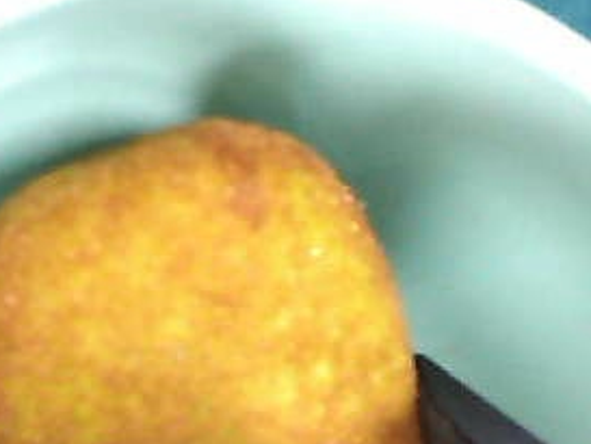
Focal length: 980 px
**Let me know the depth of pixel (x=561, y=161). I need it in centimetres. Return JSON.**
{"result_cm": 11.3}

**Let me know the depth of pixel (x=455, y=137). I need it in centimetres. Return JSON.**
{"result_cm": 12.2}

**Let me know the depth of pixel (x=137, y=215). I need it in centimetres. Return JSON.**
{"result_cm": 10.4}

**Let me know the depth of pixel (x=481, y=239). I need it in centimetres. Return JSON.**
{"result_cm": 13.2}

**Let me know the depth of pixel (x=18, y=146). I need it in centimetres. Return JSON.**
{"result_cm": 12.0}

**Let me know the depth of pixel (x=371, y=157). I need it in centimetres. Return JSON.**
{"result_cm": 13.5}

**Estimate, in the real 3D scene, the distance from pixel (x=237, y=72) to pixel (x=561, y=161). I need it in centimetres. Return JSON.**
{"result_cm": 3.9}

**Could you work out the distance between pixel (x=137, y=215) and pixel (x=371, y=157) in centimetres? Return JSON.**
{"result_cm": 4.2}

